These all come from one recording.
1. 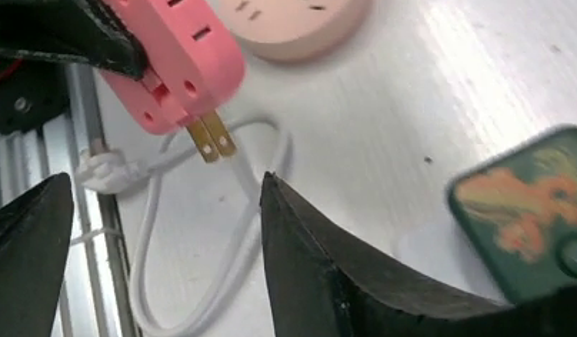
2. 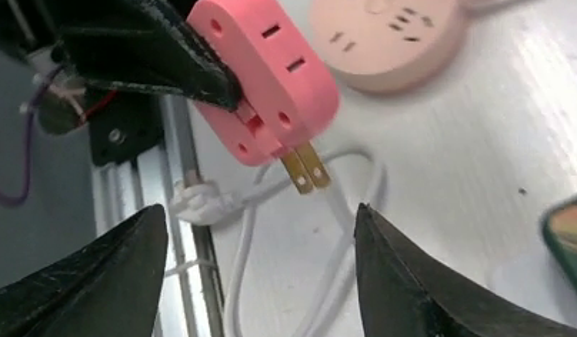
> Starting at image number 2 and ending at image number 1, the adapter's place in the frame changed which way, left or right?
Left.
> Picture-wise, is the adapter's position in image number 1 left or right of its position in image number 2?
Left.
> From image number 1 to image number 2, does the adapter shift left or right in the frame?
Right.
